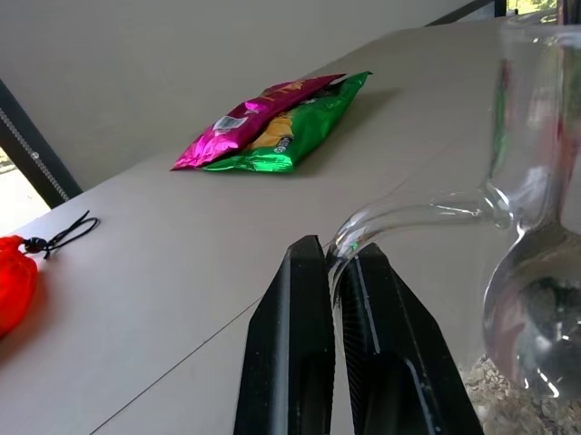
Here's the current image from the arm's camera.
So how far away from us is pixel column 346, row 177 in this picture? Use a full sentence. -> Pixel column 346, row 177 appears at a camera distance of 30.2 cm.
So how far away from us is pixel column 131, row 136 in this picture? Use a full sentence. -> Pixel column 131, row 136 appears at a camera distance of 73.2 cm.
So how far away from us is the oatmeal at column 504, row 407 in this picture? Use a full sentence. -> The oatmeal at column 504, row 407 appears at a camera distance of 11.4 cm.
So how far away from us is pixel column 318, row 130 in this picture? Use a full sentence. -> Pixel column 318, row 130 appears at a camera distance of 37.5 cm.
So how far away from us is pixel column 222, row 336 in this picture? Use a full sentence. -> Pixel column 222, row 336 appears at a camera distance of 19.9 cm.
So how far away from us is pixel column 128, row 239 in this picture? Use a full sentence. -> Pixel column 128, row 239 appears at a camera distance of 34.7 cm.
